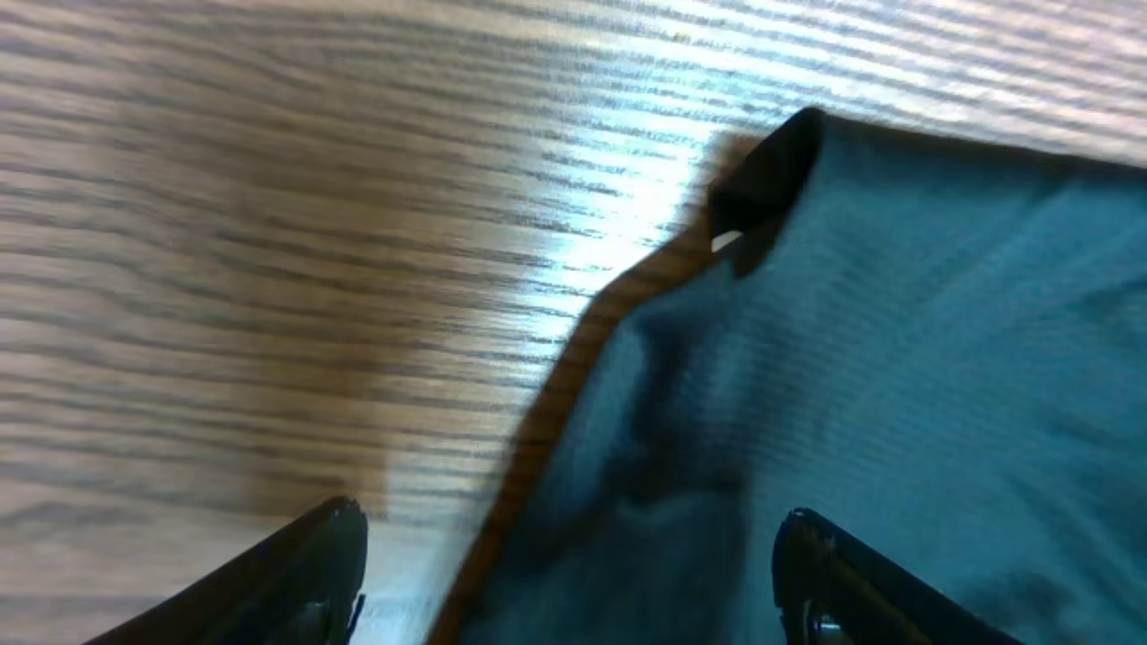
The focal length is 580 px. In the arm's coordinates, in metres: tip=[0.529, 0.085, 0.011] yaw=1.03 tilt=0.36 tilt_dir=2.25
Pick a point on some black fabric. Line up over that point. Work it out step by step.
Black fabric: at (886, 377)
Where the gripper would land: (561, 496)
Offset right in the image ≈ 0.064 m
Offset up in the image ≈ 0.022 m
Image right, in the arm's axes = (cos(yaw), sin(yaw)) = (cos(1.03), sin(1.03)) = (0.515, 0.857)
Image up, in the arm's axes = (-sin(yaw), cos(yaw)) = (-0.857, 0.515)
Move = offset right × image right + offset up × image up = 0.064 × (0.515, 0.857) + 0.022 × (-0.857, 0.515) = (0.014, 0.066) m
Target = tip + move = (0.529, 0.085) + (0.014, 0.066) = (0.543, 0.151) m
Length of the move = √(0.014² + 0.066²) = 0.067 m
Lined up already (within 0.02 m)? 0.067 ≥ 0.02, so no
